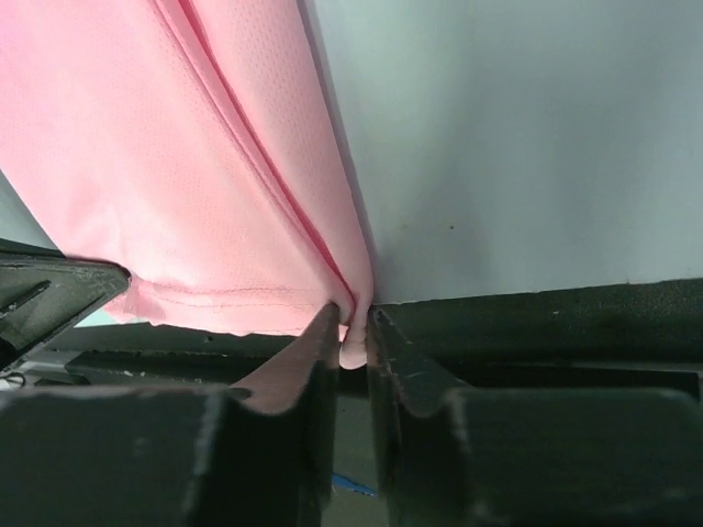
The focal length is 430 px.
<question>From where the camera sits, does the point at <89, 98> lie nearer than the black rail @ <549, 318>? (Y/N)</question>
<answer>N</answer>
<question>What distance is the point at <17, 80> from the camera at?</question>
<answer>16.8 cm</answer>
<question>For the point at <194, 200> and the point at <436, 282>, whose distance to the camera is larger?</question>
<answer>the point at <194, 200></answer>
